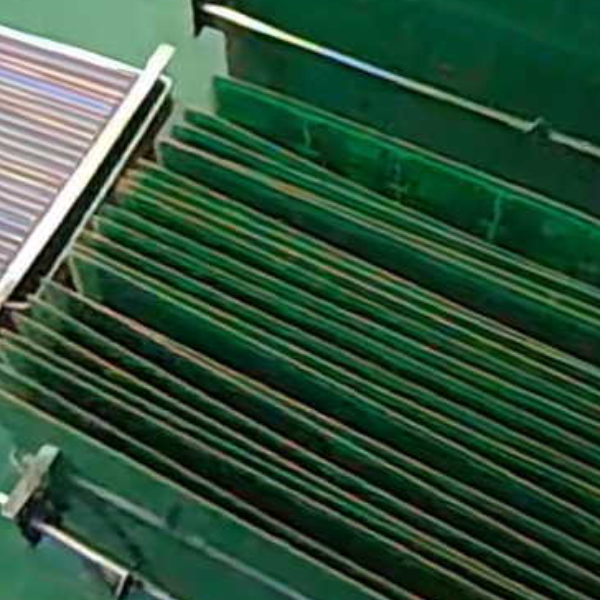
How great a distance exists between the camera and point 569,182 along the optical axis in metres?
1.384

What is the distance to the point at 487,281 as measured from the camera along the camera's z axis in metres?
1.016

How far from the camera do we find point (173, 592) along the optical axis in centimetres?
113.6

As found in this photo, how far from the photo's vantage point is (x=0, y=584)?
51.04 inches

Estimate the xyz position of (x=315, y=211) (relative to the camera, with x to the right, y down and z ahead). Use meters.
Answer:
(0.013, -0.075, 1.044)

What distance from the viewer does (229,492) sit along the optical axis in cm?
110.4

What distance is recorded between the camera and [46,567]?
127.8 cm

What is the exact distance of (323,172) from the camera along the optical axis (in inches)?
41.39

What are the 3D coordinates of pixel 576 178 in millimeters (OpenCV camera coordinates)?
(311, -136, 1382)

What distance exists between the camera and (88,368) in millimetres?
1102

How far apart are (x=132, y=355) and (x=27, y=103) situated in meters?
0.598

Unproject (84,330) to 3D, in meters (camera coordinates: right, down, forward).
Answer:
(-0.195, 0.028, 1.087)

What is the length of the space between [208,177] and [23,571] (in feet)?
1.702

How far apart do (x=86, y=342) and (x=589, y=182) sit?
620 millimetres

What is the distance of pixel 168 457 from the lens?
111.8 centimetres

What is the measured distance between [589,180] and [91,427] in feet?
2.086
